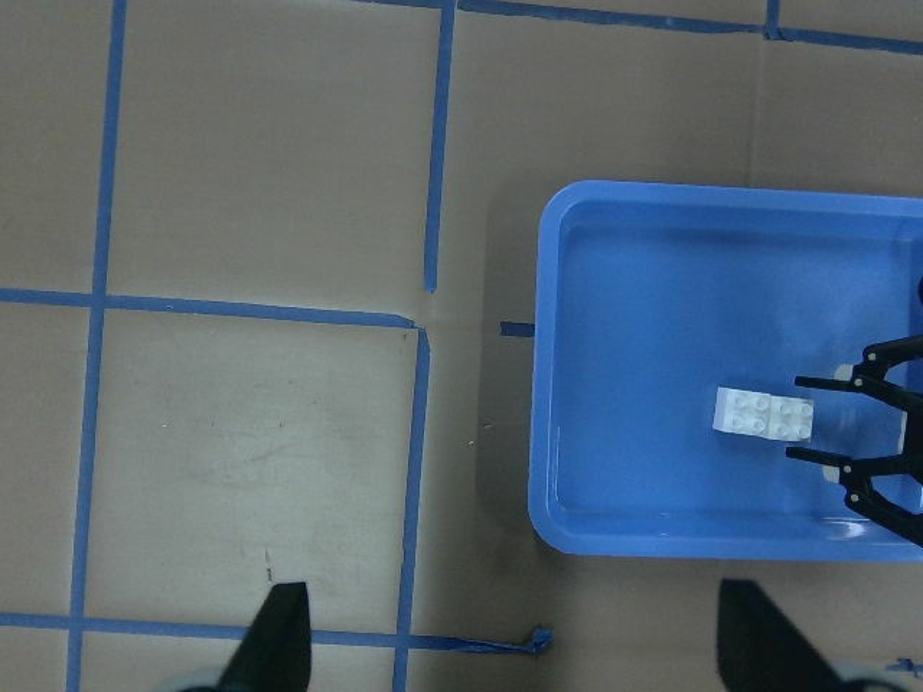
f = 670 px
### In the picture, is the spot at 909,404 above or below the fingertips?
In the picture, the spot at 909,404 is above the fingertips.

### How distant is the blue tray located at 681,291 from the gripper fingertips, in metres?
The blue tray located at 681,291 is located 0.397 m from the end effector's fingertips.

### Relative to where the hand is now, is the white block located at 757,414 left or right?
Compared with the jaws, the white block located at 757,414 is off to the right.

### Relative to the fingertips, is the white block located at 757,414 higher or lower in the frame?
In the frame, the white block located at 757,414 appears higher than the fingertips.

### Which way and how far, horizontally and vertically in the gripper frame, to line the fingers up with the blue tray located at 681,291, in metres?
To line the gripper up with the blue tray located at 681,291 in its own frame, it should move 0.150 m right and 0.061 m up.

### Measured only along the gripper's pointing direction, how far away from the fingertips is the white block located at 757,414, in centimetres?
Ignoring sideways offset, the white block located at 757,414 is ahead of the fingertips along the approach axis by 33.4 cm.

